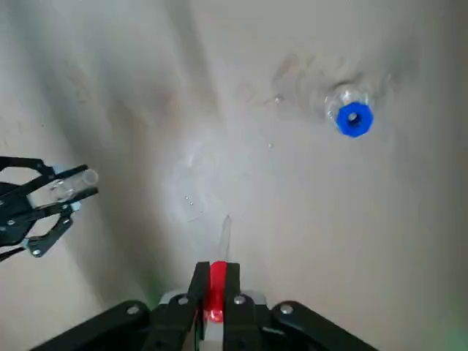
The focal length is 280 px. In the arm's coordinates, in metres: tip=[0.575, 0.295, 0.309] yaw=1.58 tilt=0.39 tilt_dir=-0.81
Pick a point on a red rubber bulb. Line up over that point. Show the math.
Red rubber bulb: pixel (217, 289)
Where the gripper would land: (288, 140)
Error right in the image: about 0.005 m (as if seen from straight overhead; perspective puts the point's pixel left of the landing spot)
Error up in the image: about 0.005 m (as if seen from straight overhead; perspective puts the point's pixel below the landing spot)
Image right, in the arm's axes = (cos(yaw), sin(yaw)) = (cos(1.58), sin(1.58)) = (-0.009, 1.000)
Image up, in the arm's axes = (-sin(yaw), cos(yaw)) = (-1.000, -0.009)
Move = error right * image right + error up * image up = 0.005 * (-0.009, 1.000) + 0.005 * (-1.000, -0.009) = (-0.005, 0.005) m
New position = tip + move = (0.575, 0.295) + (-0.005, 0.005) = (0.570, 0.300) m
Length of the move = sqrt((-0.005)^2 + 0.005^2) = 0.007 m
Lined up to begin with (within 0.02 m)? 0.007 < 0.02, so yes
